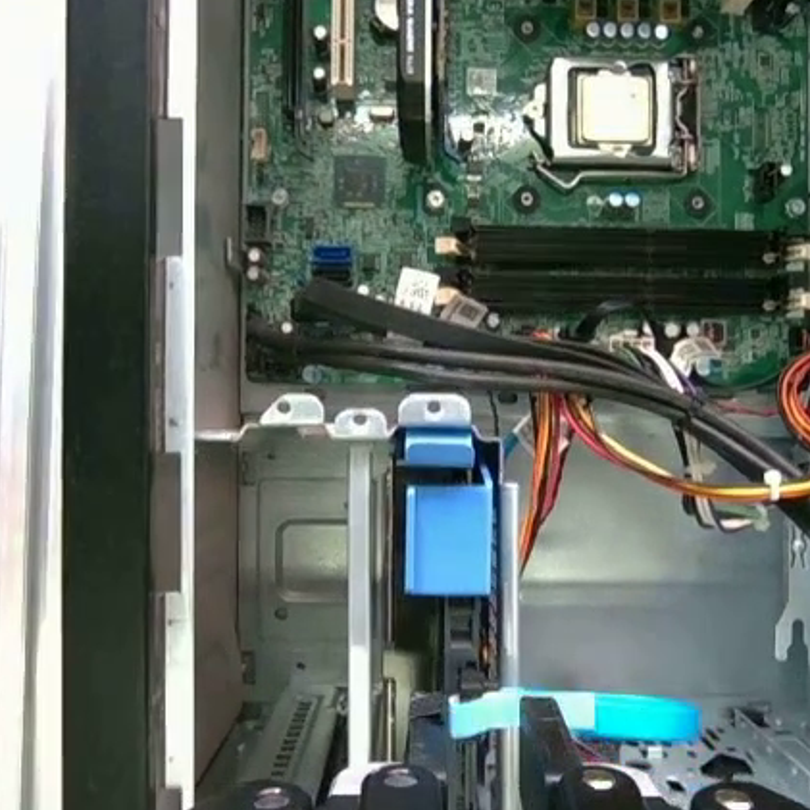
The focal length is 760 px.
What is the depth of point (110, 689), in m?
0.164
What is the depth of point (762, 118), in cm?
33.1
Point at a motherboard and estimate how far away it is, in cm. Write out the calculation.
Pixel: (499, 143)
Endpoints: (245, 170), (807, 170)
Span in the image = 807 - 245 = 562 px
Physical span ~ 24.4 cm
Depth = focal length * physical span / span in the image = 760 * 24.4 / 562 = 33.0 cm
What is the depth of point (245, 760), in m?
0.258
